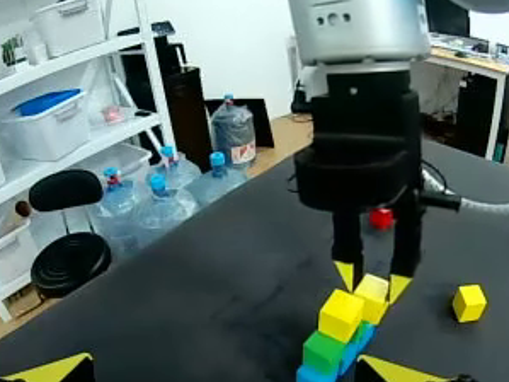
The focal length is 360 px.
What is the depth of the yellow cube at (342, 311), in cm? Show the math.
True span ≈ 4.0 cm
Edge pixels: (330, 337), (350, 295)
Apparent span = √((350 − 330)² + (337 − 295)²) = 47 px
Distance = focal length × true span / apparent span = 360 × 4.0 / 47 = 30.6 cm
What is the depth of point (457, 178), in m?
0.586
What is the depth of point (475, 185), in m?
0.561
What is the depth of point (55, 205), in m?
1.222
